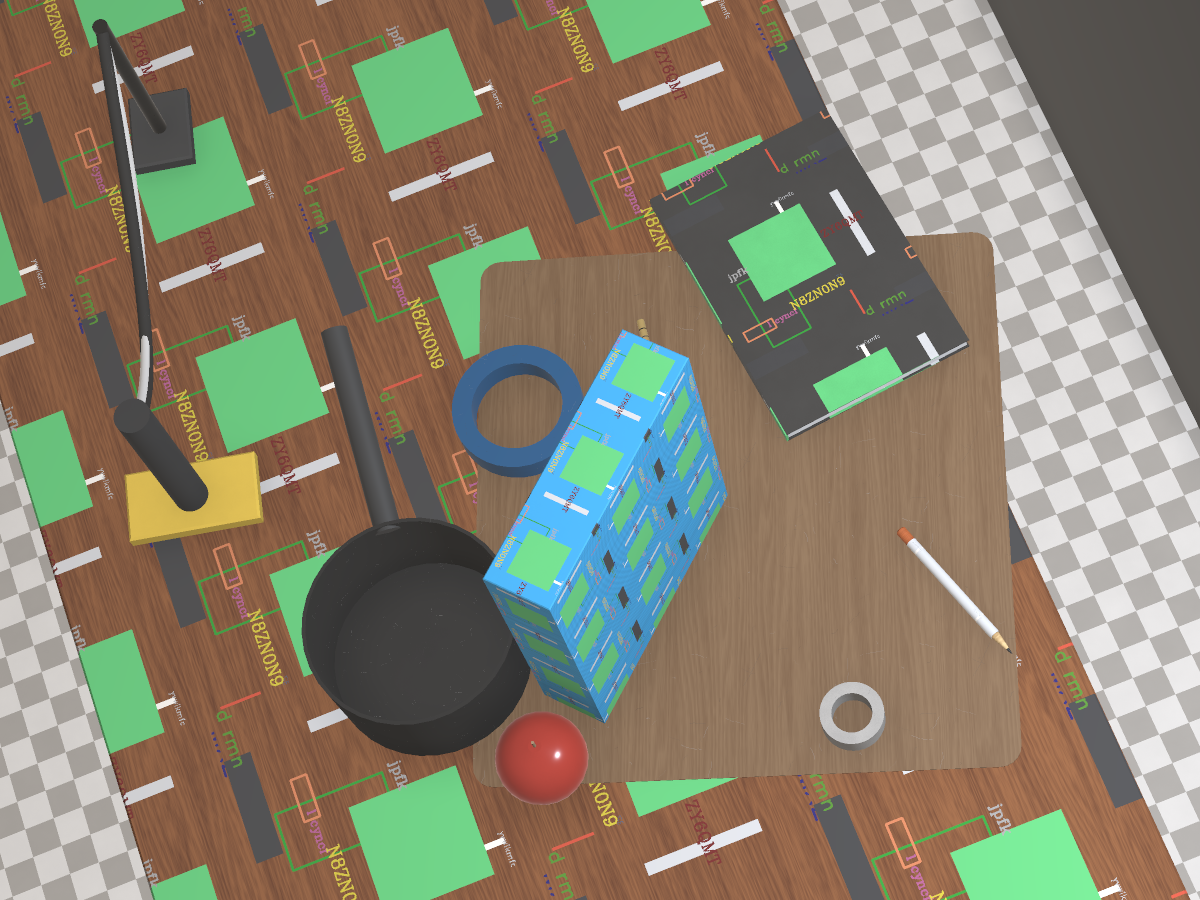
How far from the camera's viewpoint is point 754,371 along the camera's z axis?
7.937 ft

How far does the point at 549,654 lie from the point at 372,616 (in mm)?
237

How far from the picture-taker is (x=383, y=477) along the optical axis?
233.8 cm

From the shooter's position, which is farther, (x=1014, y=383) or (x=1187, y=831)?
(x=1014, y=383)

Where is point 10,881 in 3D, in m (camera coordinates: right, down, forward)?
(-0.605, 0.443, 3.023)

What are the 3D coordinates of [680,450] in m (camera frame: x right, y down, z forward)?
(0.061, 0.000, 2.218)

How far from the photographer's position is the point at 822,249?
8.044 feet

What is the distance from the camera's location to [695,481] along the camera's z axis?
2.291 metres

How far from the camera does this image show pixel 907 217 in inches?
124.38

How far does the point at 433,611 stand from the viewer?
2390mm

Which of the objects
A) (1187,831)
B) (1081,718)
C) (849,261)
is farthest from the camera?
(1187,831)

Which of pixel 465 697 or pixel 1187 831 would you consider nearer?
pixel 465 697

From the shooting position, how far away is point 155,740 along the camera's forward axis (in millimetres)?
2388

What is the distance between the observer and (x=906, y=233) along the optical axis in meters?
3.152

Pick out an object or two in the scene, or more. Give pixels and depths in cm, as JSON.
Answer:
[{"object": "book", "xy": [808, 274], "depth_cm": 244.5}]

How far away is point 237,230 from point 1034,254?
37.83 inches

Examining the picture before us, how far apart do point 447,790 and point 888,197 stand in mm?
1084

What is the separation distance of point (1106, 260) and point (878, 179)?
0.261m
